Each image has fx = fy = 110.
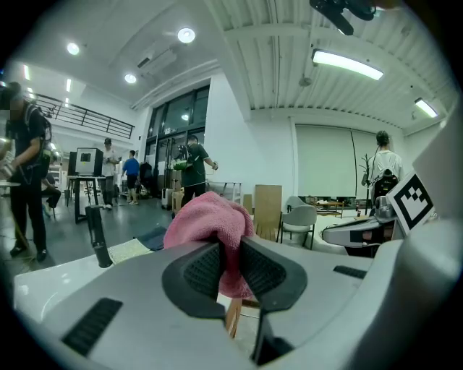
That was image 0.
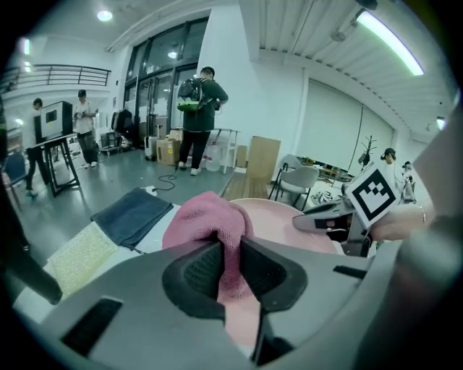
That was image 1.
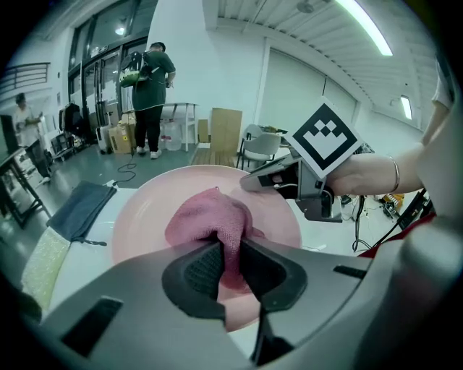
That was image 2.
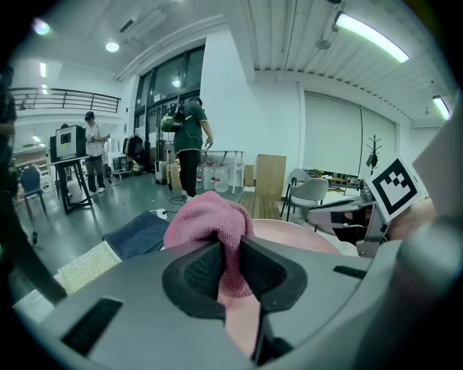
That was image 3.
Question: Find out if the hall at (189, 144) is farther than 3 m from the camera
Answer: nope

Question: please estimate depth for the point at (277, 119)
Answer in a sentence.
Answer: The estimated depth of the point at (277, 119) from the camera is 2.10 m.

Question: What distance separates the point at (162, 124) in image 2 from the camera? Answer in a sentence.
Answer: The point at (162, 124) in image 2 sits 1.51 m from the camera.

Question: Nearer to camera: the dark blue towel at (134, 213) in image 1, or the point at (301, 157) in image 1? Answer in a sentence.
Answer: Checking the dark blue towel at (134, 213) in image 1 against the point at (301, 157) in image 1, the one with less depth is the dark blue towel at (134, 213) in image 1.

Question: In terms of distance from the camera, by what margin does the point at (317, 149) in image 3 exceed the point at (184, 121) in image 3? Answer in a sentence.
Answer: From the camera, the point at (317, 149) in image 3 is more distant than the point at (184, 121) in image 3 by 0.80 m.

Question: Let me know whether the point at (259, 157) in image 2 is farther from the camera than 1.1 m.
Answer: yep

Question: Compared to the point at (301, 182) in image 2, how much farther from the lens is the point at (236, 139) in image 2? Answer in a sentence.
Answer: From the viewpoint, the point at (236, 139) in image 2 is farther than the point at (301, 182) in image 2 by approximately 2.22 m.

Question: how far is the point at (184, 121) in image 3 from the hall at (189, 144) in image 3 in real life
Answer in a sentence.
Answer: The distance separating the hall at (189, 144) in image 3 and the point at (184, 121) in image 3 is roughly 0.34 m.

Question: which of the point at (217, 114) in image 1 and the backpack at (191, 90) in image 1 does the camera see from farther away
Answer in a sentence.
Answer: Of the pair the point at (217, 114) in image 1 and the backpack at (191, 90) in image 1, the one farther out is the point at (217, 114) in image 1.

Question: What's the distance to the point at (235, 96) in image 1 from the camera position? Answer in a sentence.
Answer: Seen from the camera, the point at (235, 96) in image 1 lies at a depth of 1.98 m.

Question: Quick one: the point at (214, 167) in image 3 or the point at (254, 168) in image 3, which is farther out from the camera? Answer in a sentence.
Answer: Of the point at (254, 168) in image 3 and the point at (214, 167) in image 3, the one sitting further away is the point at (254, 168) in image 3.

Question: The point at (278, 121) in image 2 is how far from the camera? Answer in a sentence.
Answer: Looking through the camera, the point at (278, 121) in image 2 is about 2.36 m away.

